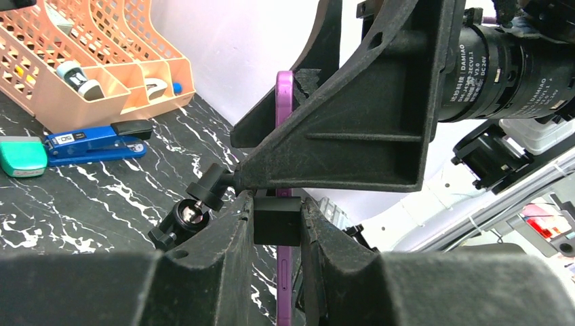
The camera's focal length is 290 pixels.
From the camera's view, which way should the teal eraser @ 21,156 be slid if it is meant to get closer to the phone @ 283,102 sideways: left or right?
right
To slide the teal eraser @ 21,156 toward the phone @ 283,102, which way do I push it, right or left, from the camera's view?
right
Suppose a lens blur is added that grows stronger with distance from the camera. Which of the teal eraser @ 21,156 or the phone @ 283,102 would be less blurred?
the phone
